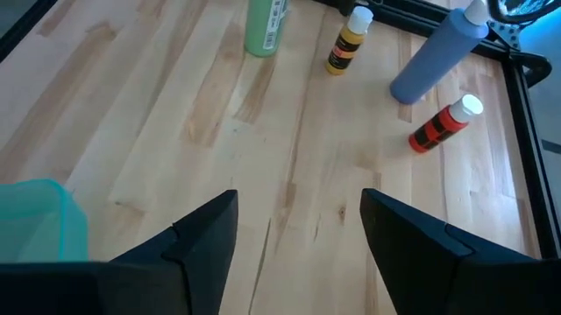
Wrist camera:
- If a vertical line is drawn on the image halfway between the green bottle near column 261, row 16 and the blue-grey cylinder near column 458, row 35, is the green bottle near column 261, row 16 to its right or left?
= left
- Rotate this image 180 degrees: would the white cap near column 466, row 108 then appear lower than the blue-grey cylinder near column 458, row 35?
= no
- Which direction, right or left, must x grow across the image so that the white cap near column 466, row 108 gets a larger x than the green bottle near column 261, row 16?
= right
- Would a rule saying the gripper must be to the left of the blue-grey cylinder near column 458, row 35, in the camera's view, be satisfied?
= yes
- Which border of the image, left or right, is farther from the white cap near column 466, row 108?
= left
